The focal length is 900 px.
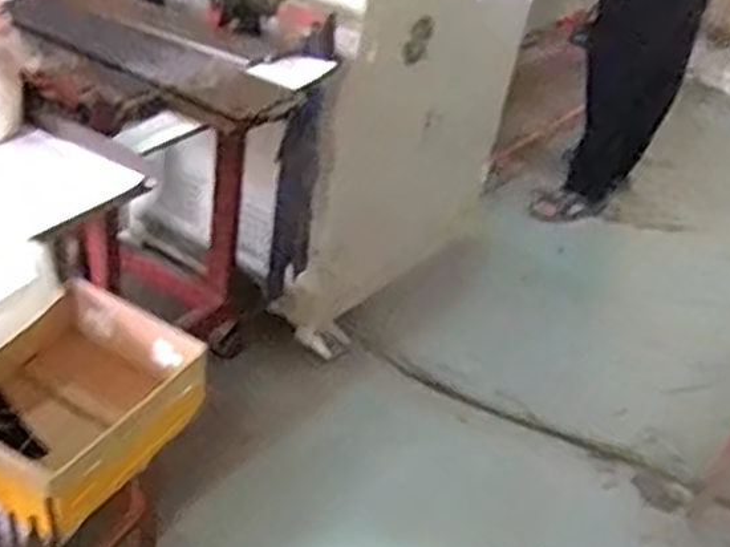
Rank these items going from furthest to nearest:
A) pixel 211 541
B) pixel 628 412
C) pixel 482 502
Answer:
pixel 628 412
pixel 482 502
pixel 211 541

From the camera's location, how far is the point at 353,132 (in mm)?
2105

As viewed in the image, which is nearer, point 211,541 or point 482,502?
point 211,541

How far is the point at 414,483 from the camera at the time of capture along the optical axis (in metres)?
2.033

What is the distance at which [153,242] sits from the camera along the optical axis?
8.269 ft

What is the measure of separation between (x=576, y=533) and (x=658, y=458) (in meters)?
0.359

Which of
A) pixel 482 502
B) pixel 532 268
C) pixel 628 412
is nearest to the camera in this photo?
pixel 482 502

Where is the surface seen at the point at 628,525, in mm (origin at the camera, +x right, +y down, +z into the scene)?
(562, 560, 2097)

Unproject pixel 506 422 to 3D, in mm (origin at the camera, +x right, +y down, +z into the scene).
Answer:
(329, 369, 2280)

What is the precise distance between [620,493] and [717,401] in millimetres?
480

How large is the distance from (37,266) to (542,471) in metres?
1.449

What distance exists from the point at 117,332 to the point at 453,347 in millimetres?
1213

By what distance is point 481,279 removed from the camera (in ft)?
8.911

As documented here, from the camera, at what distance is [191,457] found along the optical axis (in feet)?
6.780

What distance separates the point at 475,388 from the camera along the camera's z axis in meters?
2.363

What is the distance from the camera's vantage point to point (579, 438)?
2304 mm

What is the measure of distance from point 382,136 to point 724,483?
42.34 inches

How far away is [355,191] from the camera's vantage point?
2229mm

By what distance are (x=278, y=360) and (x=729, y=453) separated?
102.4 centimetres

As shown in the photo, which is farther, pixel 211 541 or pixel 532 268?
pixel 532 268

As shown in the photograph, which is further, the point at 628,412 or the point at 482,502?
the point at 628,412

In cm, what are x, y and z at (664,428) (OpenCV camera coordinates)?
(71.0, 38.7, 237.0)

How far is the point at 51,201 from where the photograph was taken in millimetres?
1208
